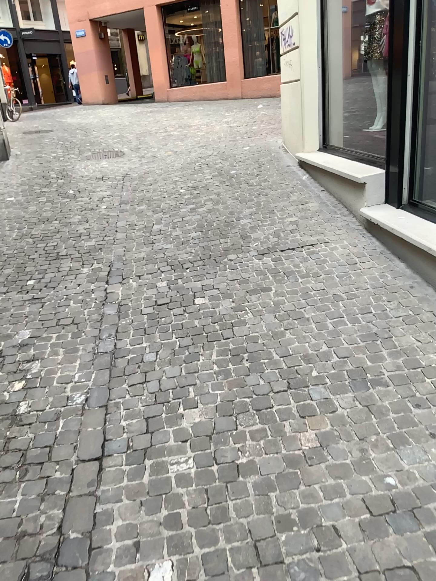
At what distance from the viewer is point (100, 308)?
3.63 m

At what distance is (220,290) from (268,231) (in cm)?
119

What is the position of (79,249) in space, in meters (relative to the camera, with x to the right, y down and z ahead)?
(-1.35, -0.34, 4.77)

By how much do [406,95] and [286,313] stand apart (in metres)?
2.07

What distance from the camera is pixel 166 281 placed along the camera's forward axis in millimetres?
3922

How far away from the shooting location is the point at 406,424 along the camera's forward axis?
7.46ft

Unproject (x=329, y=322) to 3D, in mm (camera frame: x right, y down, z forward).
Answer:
(715, 243, 3090)

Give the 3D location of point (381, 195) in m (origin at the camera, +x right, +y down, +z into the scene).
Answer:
(1.45, -0.78, 4.27)

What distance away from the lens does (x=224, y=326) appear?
3193mm

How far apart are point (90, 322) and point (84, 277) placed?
0.84m

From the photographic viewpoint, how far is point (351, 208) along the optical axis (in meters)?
4.68

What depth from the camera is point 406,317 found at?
10.1 ft

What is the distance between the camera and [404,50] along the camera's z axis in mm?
3855

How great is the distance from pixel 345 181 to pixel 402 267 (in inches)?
62.6

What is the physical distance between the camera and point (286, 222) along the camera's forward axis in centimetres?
476

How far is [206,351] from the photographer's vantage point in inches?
117
